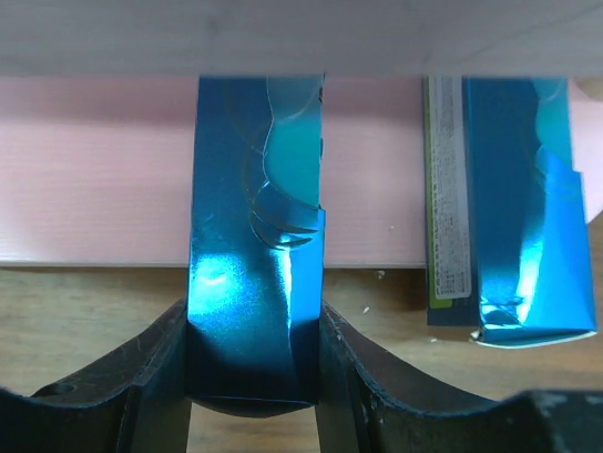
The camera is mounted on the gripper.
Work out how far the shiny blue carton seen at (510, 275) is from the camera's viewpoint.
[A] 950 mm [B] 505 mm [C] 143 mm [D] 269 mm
C
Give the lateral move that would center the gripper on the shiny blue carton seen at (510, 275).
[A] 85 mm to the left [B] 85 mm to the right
B
